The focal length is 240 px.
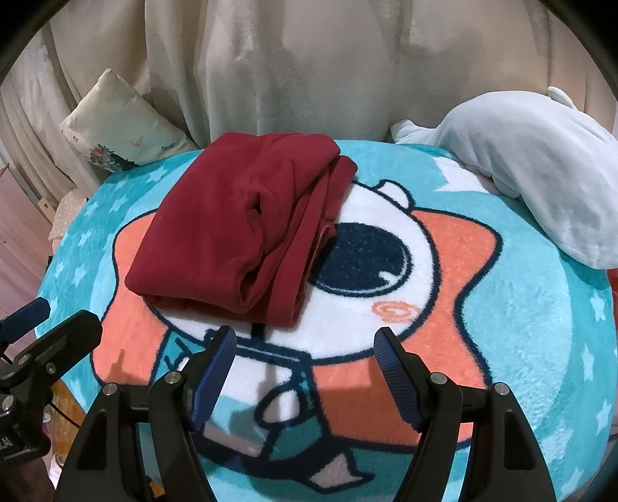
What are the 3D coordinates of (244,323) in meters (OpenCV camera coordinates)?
(-0.054, 0.051, 0.205)

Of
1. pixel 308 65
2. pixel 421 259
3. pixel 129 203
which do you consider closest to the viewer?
pixel 421 259

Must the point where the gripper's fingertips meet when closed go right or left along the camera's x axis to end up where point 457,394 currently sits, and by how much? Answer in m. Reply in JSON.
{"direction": "right", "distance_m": 0.051}

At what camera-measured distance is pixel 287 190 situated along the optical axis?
0.185 m

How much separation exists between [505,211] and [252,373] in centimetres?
34.1

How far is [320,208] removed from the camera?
206 millimetres

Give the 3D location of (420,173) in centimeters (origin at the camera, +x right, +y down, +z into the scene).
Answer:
(15.6, -12.6, 27.9)

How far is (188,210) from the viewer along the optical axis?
0.631ft

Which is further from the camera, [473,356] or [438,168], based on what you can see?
[438,168]

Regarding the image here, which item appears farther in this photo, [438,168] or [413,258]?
[438,168]

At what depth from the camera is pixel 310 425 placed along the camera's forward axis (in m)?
0.152

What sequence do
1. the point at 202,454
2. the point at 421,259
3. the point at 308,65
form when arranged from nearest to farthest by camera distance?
the point at 202,454 < the point at 421,259 < the point at 308,65

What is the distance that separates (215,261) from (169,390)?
0.102m

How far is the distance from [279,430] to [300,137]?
0.294m

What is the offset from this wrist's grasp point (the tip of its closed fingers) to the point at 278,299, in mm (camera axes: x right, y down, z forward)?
(-21, -12, 47)

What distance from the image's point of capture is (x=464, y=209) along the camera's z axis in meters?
0.235

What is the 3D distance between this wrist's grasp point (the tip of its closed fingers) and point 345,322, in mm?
72

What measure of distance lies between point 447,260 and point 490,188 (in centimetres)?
16.2

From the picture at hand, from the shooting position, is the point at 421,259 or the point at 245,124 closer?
the point at 421,259

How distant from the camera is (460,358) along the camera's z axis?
156 mm

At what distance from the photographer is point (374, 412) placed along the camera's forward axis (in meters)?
0.150

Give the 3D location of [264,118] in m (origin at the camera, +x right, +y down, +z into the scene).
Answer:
(-0.079, -0.283, 0.387)

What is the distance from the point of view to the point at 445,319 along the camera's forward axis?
0.177 m

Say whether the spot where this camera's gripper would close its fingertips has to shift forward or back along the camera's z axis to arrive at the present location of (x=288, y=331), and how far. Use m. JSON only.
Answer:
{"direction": "forward", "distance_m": 0.067}

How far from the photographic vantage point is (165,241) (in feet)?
0.571

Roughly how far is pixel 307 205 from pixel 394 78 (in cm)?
28.1

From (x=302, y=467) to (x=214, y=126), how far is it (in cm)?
56.4
